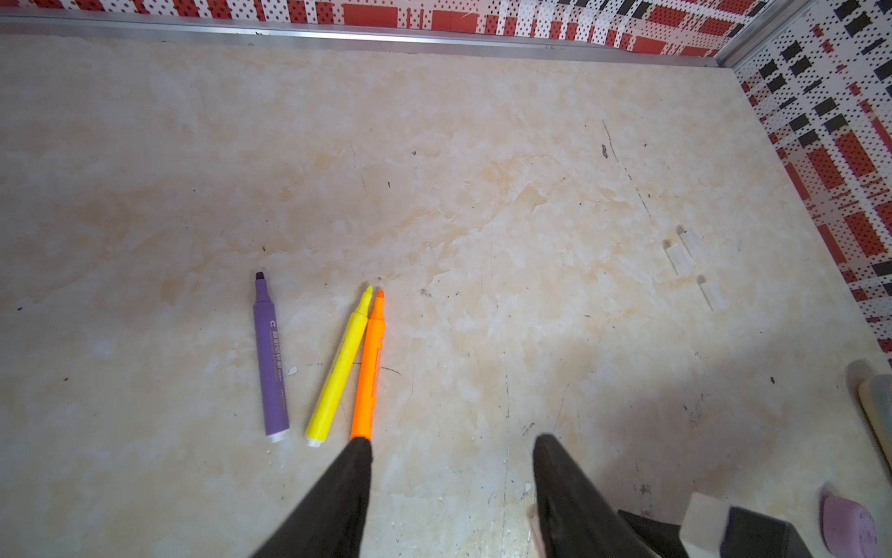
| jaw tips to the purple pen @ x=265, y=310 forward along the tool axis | 15 cm |
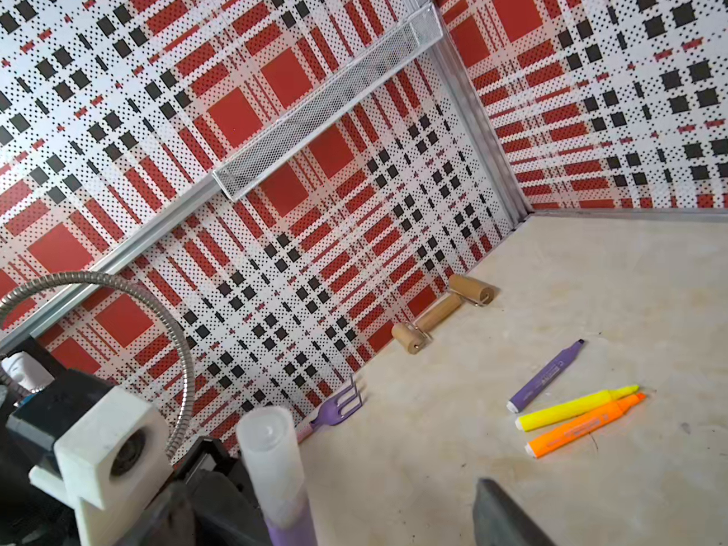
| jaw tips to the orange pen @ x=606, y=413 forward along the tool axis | 23 cm |
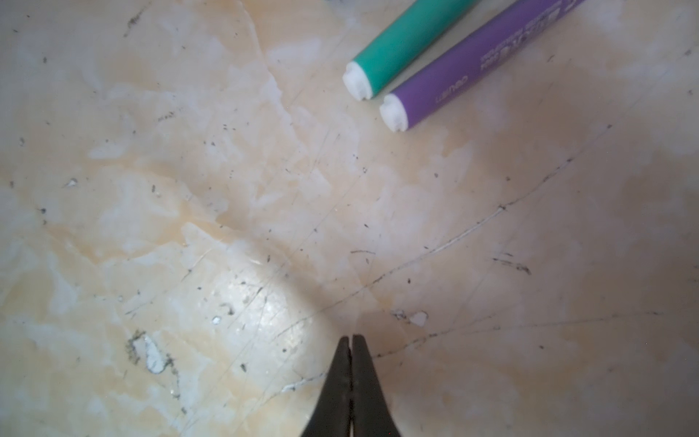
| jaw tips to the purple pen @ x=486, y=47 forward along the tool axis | 6 cm |
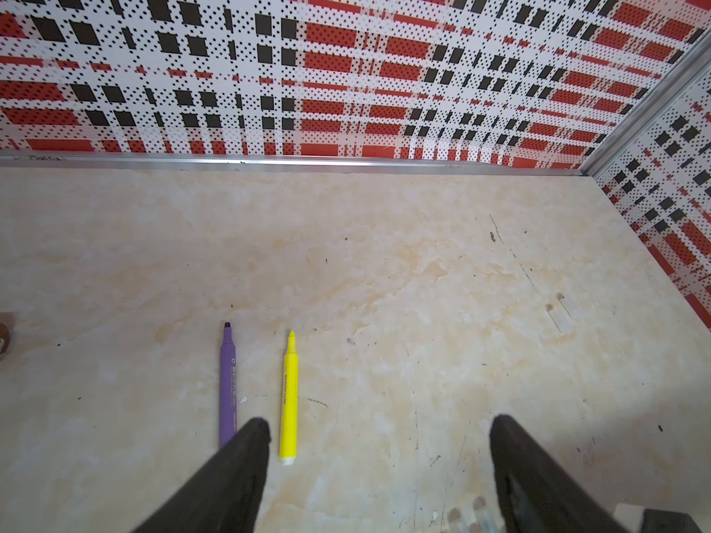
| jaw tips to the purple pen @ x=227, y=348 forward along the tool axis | 18 cm |
